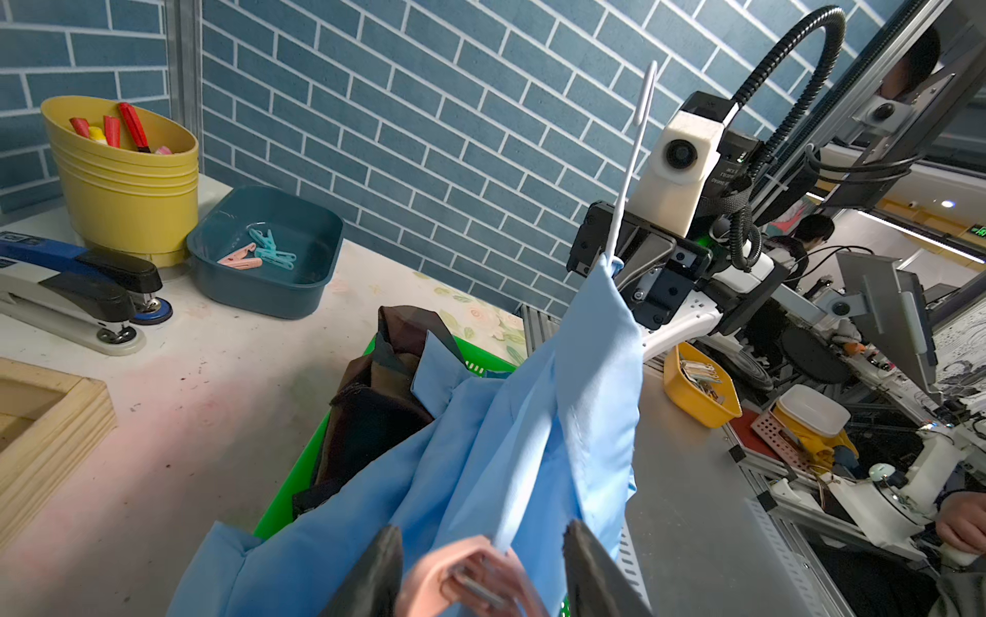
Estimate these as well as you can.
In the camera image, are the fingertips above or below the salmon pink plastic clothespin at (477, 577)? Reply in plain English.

The fingertips appear above the salmon pink plastic clothespin at (477, 577) in the camera image.

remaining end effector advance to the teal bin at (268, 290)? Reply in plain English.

Still 34.6 cm.

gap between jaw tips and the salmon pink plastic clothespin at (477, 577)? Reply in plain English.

1.1 cm from the fingertips.

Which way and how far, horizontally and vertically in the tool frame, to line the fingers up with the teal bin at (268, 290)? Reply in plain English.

Shift 26.7 cm left and 6.5 cm down.

